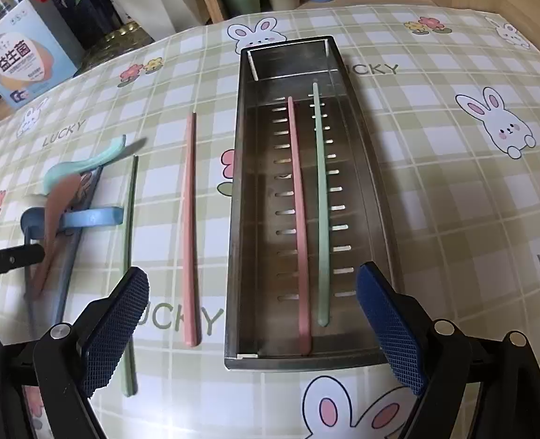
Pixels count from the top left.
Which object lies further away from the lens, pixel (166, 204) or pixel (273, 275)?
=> It would be pixel (166, 204).
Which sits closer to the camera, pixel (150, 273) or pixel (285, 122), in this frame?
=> Pretty sure it's pixel (150, 273).
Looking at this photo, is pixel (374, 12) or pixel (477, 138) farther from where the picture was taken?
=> It would be pixel (374, 12).
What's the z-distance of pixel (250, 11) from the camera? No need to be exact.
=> It's roughly 0.40m from the lens.
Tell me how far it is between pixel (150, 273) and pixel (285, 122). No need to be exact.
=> Just about 0.18m.
